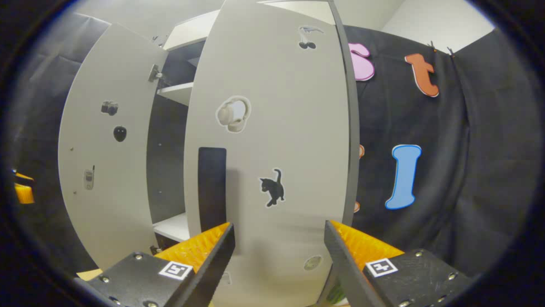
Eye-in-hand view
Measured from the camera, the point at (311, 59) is 265 mm away.
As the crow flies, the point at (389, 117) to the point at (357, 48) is 392 mm.
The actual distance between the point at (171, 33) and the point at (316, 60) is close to 501 mm.
